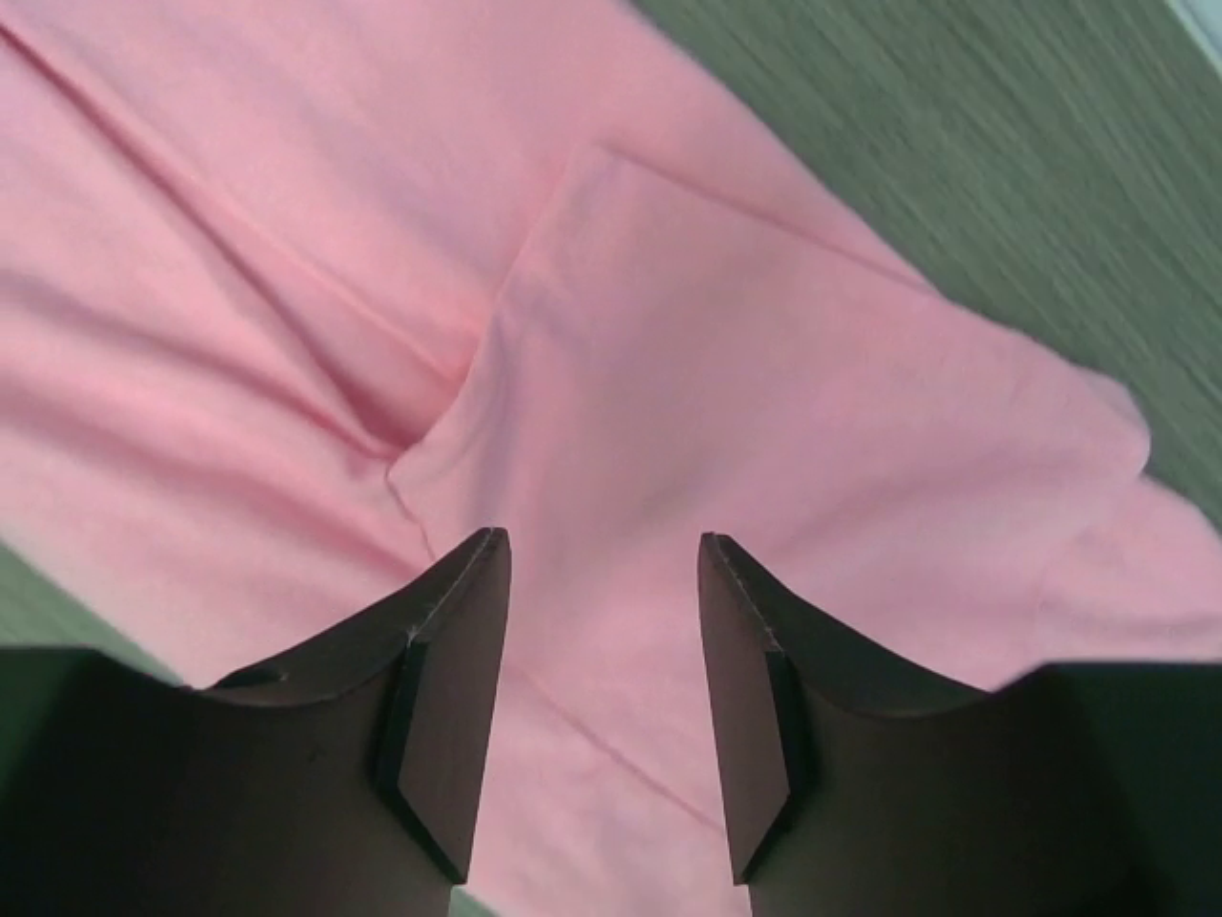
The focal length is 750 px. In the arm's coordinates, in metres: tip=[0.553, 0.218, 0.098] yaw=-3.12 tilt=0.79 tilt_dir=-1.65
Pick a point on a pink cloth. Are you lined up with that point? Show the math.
Pink cloth: pixel (371, 281)
Going straight down, the gripper lands at: (581, 498)
Error right in the image ≈ -0.058 m
Error up in the image ≈ 0.061 m
Image right, in the arm's axes = (cos(yaw), sin(yaw)) = (cos(-3.12), sin(-3.12)) = (-1.000, -0.022)
Image up, in the arm's axes = (-sin(yaw), cos(yaw)) = (0.022, -1.000)
Move = error right × image right + error up × image up = -0.058 × (-1.000, -0.022) + 0.061 × (0.022, -1.000) = (0.059, -0.060) m
Goal = tip + move = (0.553, 0.218) + (0.059, -0.060) = (0.612, 0.158) m
Distance to move = √(0.059² + (-0.060)²) = 0.084 m
Lined up (within 0.02 m)? 0.084 ≥ 0.02, so no
